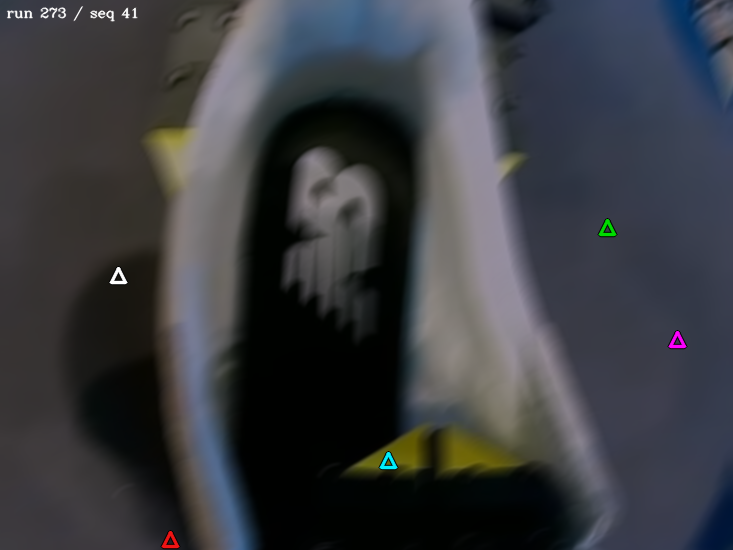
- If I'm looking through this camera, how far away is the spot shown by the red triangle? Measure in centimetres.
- It's 14.5 cm away.
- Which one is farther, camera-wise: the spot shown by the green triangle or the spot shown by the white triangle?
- The spot shown by the green triangle sits farther back.
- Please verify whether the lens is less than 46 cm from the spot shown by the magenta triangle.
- Yes
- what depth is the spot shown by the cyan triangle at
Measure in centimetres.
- About 9.5 cm from the camera.
